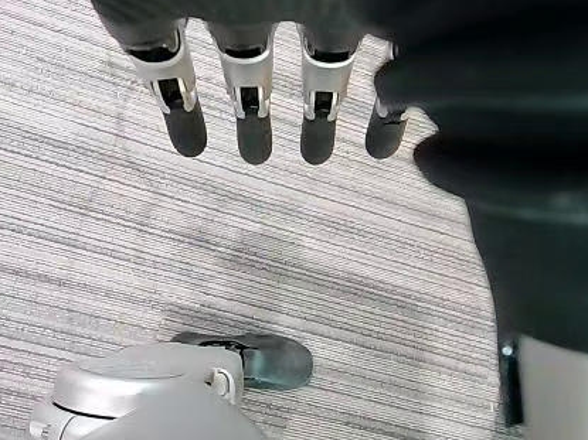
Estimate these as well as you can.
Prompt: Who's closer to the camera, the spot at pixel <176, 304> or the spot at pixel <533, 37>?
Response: The spot at pixel <533, 37>

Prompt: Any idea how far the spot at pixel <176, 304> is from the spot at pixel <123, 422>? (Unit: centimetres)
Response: Approx. 34.7 cm

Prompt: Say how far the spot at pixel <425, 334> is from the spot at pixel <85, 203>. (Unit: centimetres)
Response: Approx. 47.2 cm

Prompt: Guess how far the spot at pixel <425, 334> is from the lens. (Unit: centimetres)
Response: Approx. 57.9 cm

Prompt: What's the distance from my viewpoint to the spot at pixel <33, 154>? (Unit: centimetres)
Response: Approx. 53.0 cm

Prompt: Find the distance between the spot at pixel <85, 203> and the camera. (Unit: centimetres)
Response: Approx. 53.2 cm

